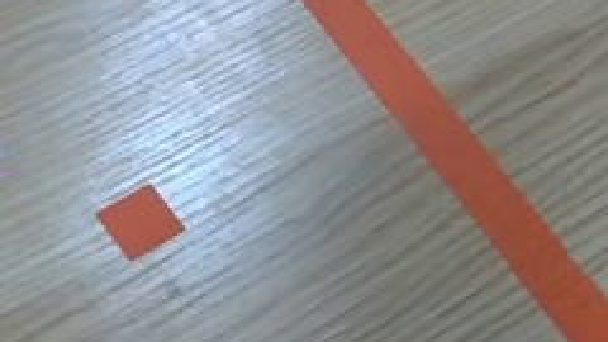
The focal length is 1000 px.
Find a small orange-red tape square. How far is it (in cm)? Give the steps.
Position in the image: (138, 216)
Opposite edges: (112, 240), (167, 203)
Size in the image = √((167 − 112)² + (240 − 203)²) = 66 px
Actual size ≈ 2.0 cm
Depth = focal length × actual size ÷ size in the image = 1000 × 2.0 ÷ 66 = 30.3 cm
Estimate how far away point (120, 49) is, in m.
0.341
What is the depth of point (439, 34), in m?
0.355
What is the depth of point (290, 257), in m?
0.304
